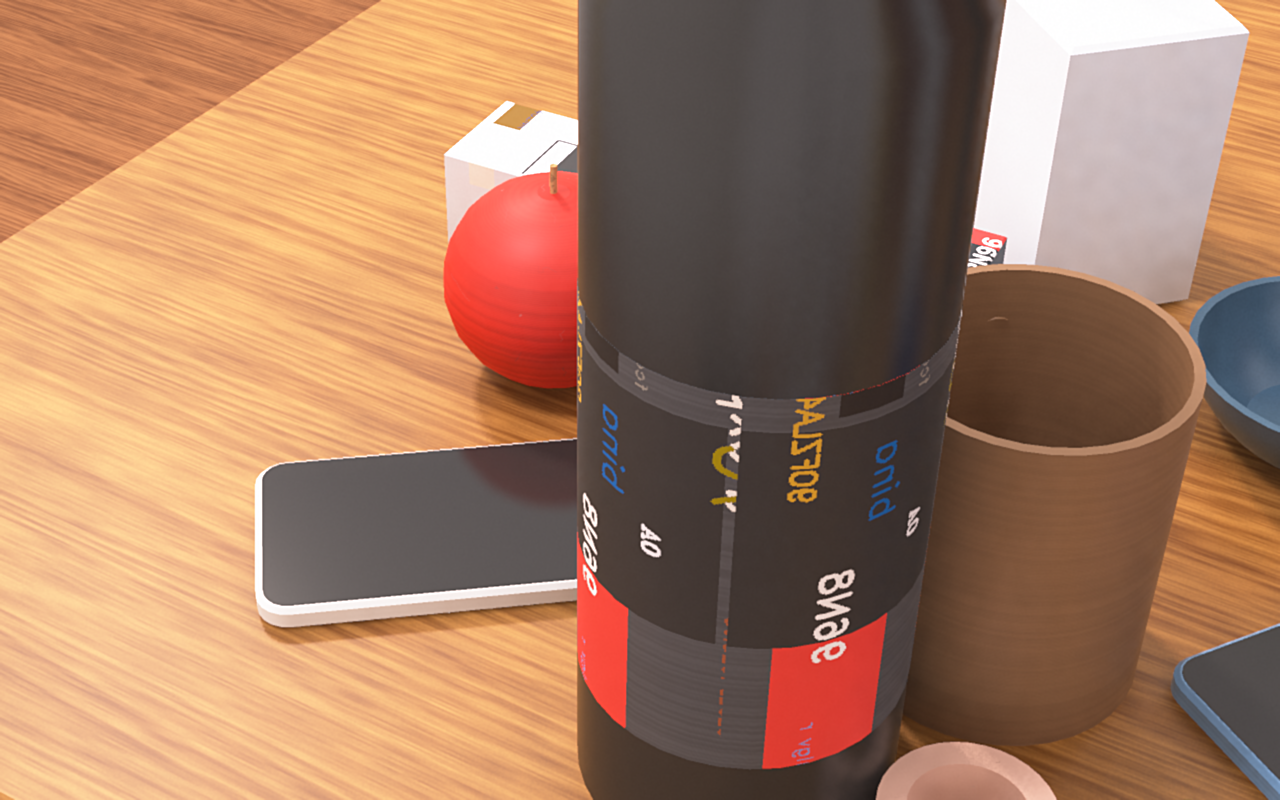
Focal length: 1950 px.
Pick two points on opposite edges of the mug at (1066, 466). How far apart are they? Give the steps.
True size: about 13.2 cm
Edge pixels: (1025, 745), (1094, 276)
Size in the image = sqrt((1094 - 1025)^2 + (745 - 276)^2) = 474 px
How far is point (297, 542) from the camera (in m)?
0.593
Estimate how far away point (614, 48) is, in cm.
38.4
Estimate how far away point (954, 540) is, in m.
0.507
